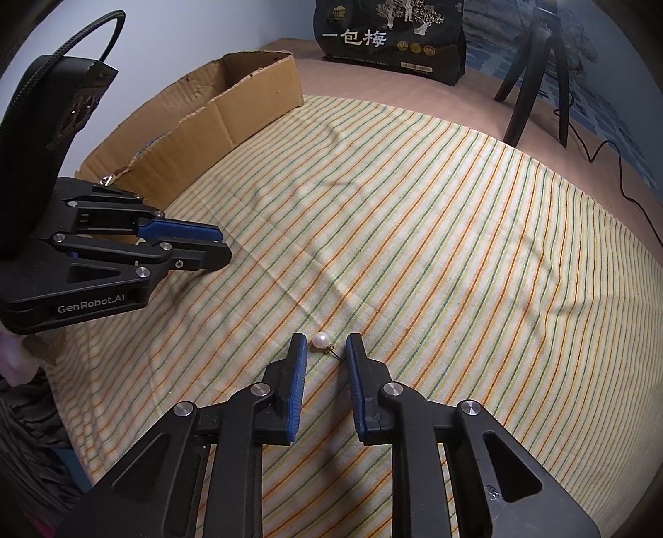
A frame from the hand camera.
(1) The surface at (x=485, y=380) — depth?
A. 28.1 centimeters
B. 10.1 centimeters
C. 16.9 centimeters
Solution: B.
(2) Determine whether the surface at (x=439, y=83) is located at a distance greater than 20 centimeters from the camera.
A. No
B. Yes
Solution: B.
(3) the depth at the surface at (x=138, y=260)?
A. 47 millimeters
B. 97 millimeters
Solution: B.
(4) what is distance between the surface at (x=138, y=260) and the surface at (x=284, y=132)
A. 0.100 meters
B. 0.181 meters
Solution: B.
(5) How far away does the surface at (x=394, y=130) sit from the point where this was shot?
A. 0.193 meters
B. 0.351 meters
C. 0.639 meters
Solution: A.
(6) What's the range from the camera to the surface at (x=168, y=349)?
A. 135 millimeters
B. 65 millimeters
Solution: A.
